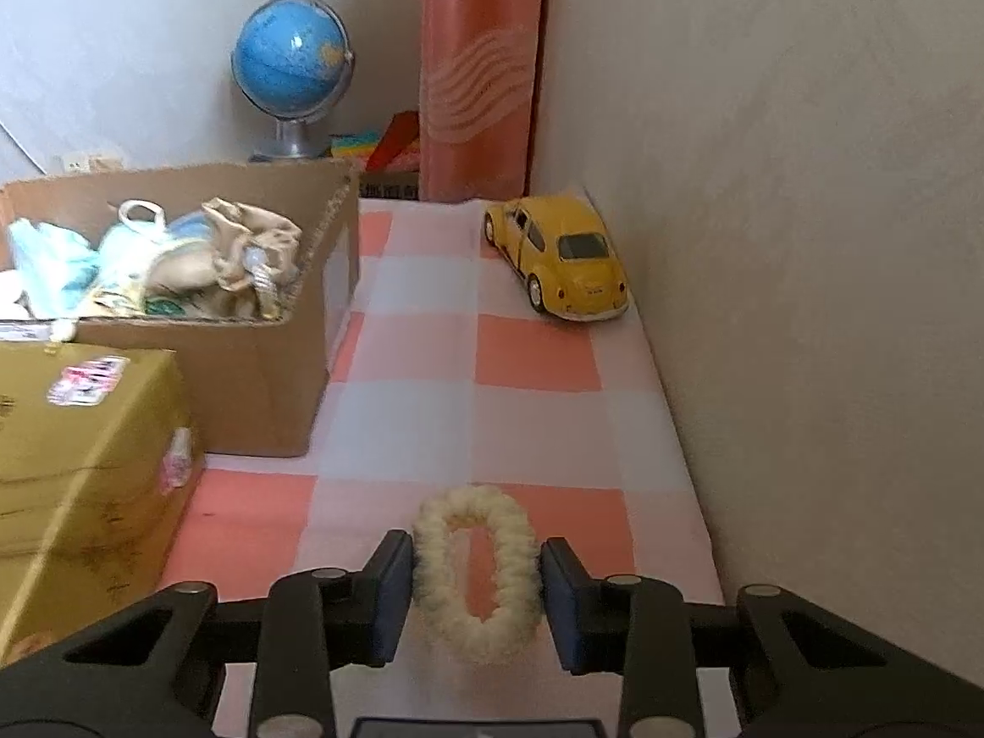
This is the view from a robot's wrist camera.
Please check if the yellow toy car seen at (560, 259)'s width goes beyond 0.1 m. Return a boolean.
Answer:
False
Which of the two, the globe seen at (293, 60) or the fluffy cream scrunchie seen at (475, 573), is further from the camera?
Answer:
The globe.
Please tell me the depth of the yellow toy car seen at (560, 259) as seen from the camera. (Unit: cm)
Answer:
29.9 cm.
